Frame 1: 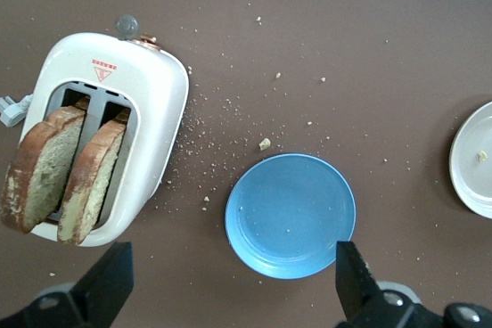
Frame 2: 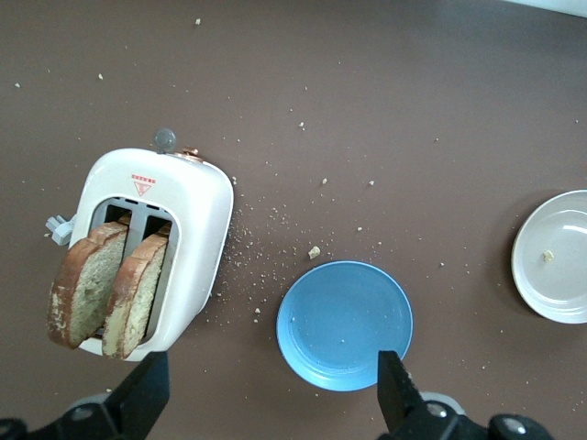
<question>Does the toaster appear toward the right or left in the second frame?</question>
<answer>left</answer>
